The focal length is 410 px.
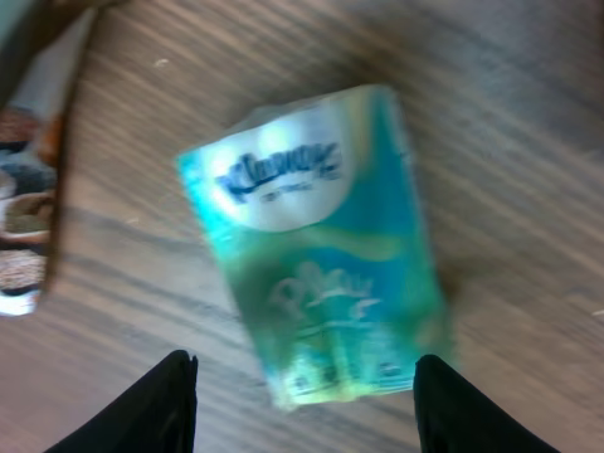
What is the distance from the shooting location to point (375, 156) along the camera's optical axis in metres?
0.088

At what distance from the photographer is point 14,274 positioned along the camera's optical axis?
0.438ft

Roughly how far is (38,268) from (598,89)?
0.563 feet

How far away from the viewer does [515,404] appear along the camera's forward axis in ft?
0.411

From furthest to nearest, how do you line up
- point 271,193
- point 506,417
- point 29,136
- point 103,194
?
point 103,194
point 29,136
point 271,193
point 506,417

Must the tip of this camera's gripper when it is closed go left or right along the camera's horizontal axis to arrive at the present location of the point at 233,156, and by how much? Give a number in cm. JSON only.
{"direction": "left", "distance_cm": 1.9}

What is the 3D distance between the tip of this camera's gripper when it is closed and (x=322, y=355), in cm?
1.0

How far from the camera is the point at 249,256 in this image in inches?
3.95

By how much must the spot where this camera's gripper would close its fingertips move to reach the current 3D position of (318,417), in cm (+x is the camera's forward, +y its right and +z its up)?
(4.9, 0.3, -3.3)

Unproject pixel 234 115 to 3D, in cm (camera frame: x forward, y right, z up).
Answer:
(11.7, -1.9, 3.2)

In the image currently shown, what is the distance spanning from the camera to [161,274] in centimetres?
14.0

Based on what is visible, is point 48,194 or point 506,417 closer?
point 506,417

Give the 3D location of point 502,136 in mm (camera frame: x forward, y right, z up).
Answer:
(103, 52, 23)

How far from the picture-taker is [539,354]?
119mm

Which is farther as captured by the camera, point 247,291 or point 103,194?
point 103,194

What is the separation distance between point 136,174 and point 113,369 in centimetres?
7.9

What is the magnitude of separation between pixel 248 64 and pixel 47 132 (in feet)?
0.205

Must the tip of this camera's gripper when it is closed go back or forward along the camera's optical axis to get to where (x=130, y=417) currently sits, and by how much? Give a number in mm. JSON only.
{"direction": "back", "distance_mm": 29}

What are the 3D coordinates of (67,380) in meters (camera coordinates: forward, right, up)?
(0.166, -0.094, -0.062)

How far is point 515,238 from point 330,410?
0.084 m

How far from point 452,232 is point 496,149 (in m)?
0.025

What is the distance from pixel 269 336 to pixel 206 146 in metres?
0.050

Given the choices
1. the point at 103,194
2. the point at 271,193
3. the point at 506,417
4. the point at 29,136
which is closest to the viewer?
the point at 506,417

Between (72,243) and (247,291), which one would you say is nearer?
(247,291)

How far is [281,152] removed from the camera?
0.301ft

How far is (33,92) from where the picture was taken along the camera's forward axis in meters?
0.110

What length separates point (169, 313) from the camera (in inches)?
5.67
